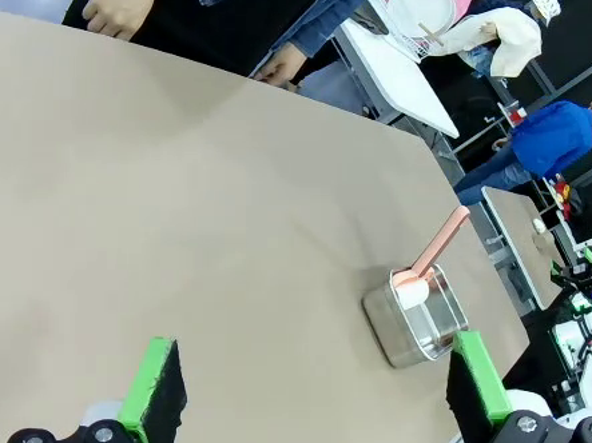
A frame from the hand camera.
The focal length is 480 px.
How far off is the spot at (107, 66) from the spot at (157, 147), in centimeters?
11.4cm.
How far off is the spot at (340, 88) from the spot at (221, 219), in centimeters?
307.1cm.
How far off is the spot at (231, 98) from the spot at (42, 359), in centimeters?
44.5cm.
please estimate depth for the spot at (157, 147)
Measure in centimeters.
48.4cm.
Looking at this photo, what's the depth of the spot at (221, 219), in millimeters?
503mm.
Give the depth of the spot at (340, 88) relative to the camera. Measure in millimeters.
3395mm.
